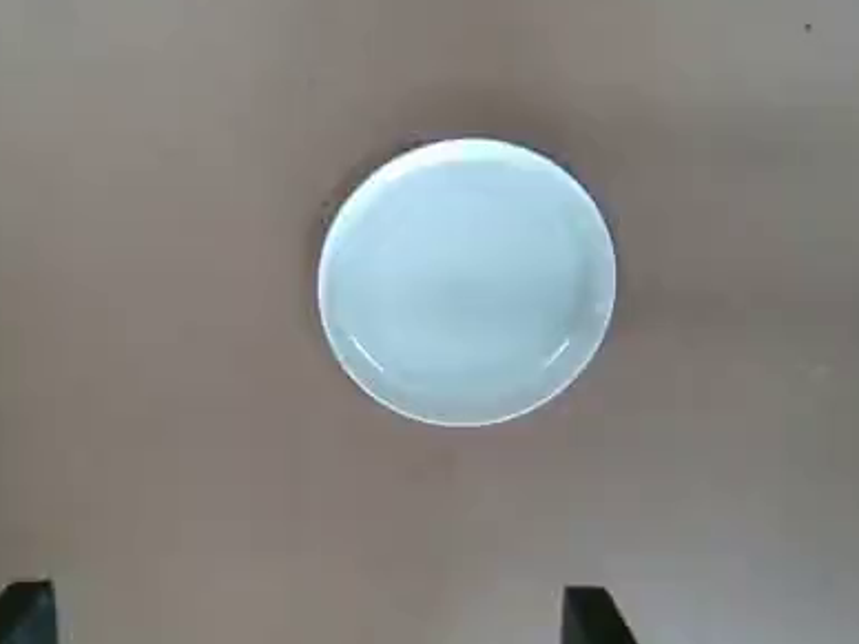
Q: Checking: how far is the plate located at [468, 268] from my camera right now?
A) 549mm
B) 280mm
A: A
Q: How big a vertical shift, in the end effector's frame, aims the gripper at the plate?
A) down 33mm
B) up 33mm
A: B
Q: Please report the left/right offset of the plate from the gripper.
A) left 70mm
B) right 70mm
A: B
